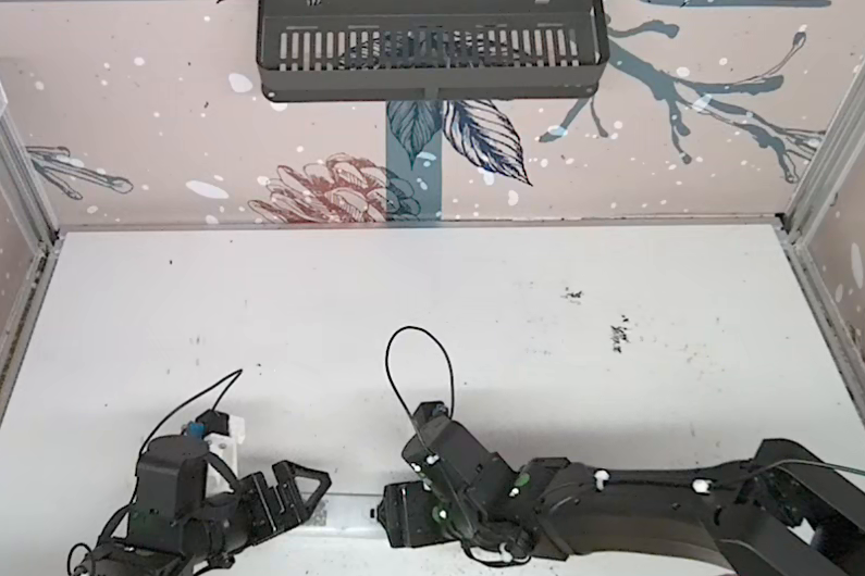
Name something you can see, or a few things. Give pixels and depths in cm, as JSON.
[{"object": "black hanging wire basket", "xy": [317, 48], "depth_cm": 97.0}]
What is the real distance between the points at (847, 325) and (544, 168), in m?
0.497
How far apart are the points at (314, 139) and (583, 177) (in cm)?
42.2
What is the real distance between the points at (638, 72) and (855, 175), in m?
0.365
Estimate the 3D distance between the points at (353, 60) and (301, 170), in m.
0.211
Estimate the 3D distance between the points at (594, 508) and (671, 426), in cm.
45.3
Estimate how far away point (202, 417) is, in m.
0.856
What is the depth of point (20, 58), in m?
1.081
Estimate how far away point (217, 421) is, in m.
0.850
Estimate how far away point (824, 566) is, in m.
0.480
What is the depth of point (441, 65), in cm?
108.6
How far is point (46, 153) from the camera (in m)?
1.195
